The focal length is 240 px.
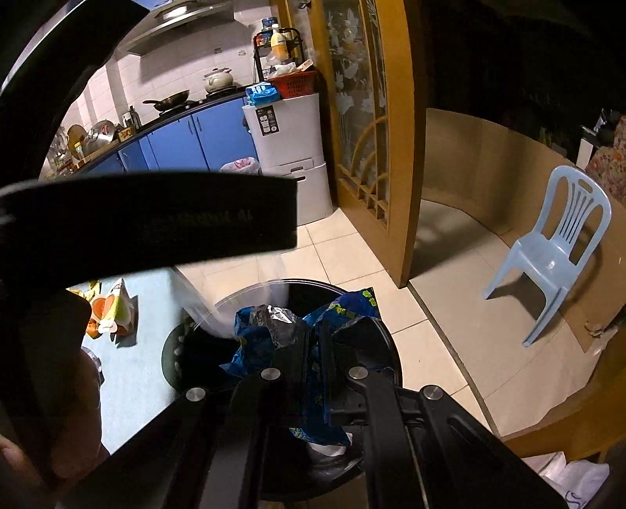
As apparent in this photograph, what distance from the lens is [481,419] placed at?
1.597 ft

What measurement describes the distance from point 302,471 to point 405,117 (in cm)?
78.7

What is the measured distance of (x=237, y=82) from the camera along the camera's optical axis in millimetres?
1535

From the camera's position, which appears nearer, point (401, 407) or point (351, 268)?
point (401, 407)

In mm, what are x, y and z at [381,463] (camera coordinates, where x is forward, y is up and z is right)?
(42, -48, 17)

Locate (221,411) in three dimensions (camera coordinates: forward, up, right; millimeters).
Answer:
(68, -51, -32)

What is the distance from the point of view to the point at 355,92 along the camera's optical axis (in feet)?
2.382

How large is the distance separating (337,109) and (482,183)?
0.902 metres

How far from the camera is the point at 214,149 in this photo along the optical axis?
146.7 centimetres

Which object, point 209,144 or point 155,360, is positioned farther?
point 209,144

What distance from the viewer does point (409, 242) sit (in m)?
0.777

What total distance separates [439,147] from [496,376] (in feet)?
4.115

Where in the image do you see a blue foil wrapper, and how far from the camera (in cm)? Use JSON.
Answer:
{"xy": [274, 325], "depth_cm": 12.4}

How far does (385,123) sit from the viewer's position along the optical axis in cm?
62.3

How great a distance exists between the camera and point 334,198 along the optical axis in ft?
4.601

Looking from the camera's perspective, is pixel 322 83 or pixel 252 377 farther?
pixel 322 83

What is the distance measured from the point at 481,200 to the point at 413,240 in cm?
77.4

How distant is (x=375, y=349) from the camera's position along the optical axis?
0.202m
